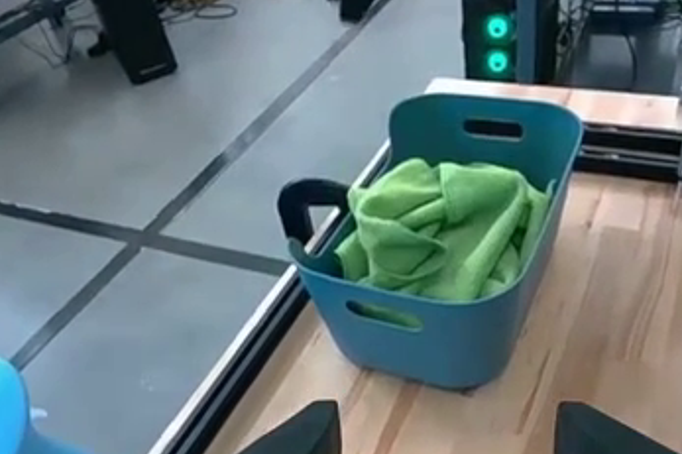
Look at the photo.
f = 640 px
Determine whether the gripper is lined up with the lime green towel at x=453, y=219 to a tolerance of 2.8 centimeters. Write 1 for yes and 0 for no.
0
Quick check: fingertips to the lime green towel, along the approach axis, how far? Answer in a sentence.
Only counting the approach direction, the lime green towel is forward of the fingertip plane by 43.0 centimeters.
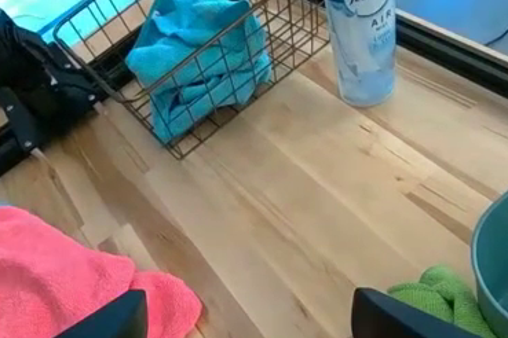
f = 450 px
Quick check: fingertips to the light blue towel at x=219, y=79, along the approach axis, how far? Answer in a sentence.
Only counting the approach direction, the light blue towel at x=219, y=79 is forward of the fingertip plane by 42.1 centimeters.
